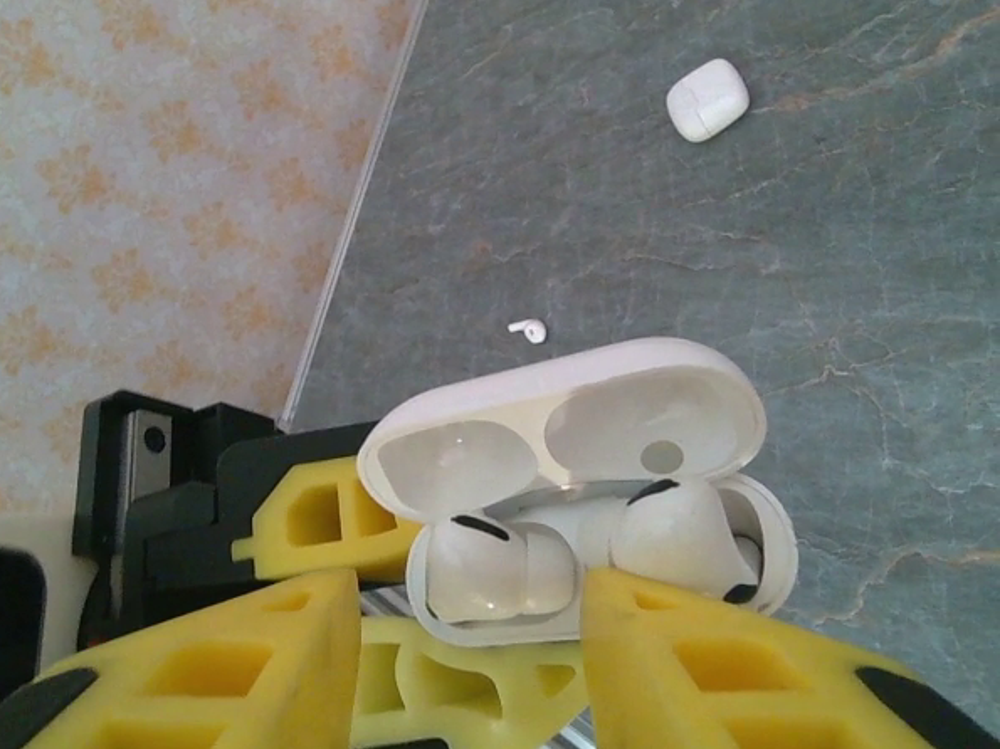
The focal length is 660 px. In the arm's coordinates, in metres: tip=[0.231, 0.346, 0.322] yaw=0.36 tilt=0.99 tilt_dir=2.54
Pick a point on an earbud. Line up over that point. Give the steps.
Earbud: at (489, 573)
Going straight down, the gripper lands at: (477, 597)
Gap right in the image ~ 0.002 m
Gap up in the image ~ 0.003 m
Image right, in the arm's axes = (cos(yaw), sin(yaw)) = (cos(0.36), sin(0.36)) = (0.936, 0.352)
Image up, in the arm's axes = (-sin(yaw), cos(yaw)) = (-0.352, 0.936)
Move = gap right * image right + gap up * image up = 0.002 * (0.936, 0.352) + 0.003 * (-0.352, 0.936) = (0.001, 0.004) m
New position = tip + move = (0.231, 0.346) + (0.001, 0.004) = (0.232, 0.350) m
Length of the move = sqrt(0.001**2 + 0.004**2) = 0.004 m
Lined up before the move (within 0.02 m)? 0.004 < 0.02, so yes
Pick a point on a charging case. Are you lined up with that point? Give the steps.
Charging case: at (642, 410)
Going straight down, the gripper lands at: (477, 597)
Gap right in the image ~ 0.025 m
Gap up in the image ~ 0.025 m
Image right, in the arm's axes = (cos(yaw), sin(yaw)) = (cos(0.36), sin(0.36)) = (0.936, 0.352)
Image up, in the arm's axes = (-sin(yaw), cos(yaw)) = (-0.352, 0.936)
Move = gap right * image right + gap up * image up = 0.025 * (0.936, 0.352) + 0.025 * (-0.352, 0.936) = (0.015, 0.032) m
New position = tip + move = (0.231, 0.346) + (0.015, 0.032) = (0.246, 0.378) m
Length of the move = sqrt(0.015**2 + 0.032**2) = 0.035 m
Lined up (within 0.02 m)? 0.035 >= 0.02, so no
